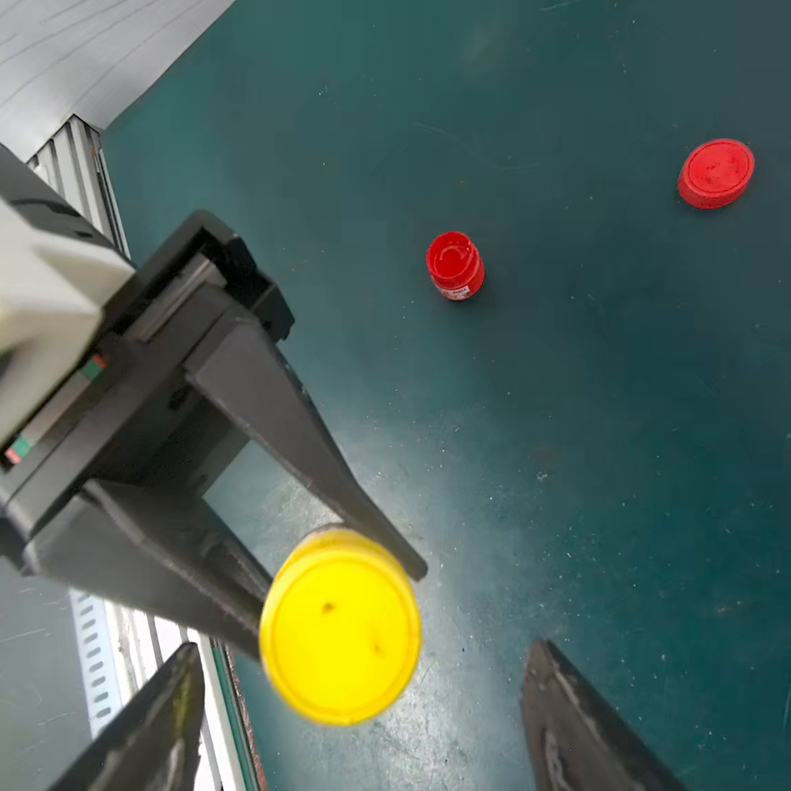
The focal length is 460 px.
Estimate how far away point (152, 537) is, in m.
0.11
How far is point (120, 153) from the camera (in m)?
0.52
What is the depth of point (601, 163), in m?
0.30
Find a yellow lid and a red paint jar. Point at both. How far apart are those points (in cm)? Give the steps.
Yellow lid: at (338, 627), depth ≈ 9.0 cm
Red paint jar: at (454, 260), depth ≈ 29.9 cm
Offset across the image ≈ 14.4 cm
Depth offset = 29.9 - 9.0 = 20.9 cm
Total distance = sqrt(offset across the image^2 + depth offset^2) = sqrt(14.4^2 + 20.9^2) = 25.4 cm
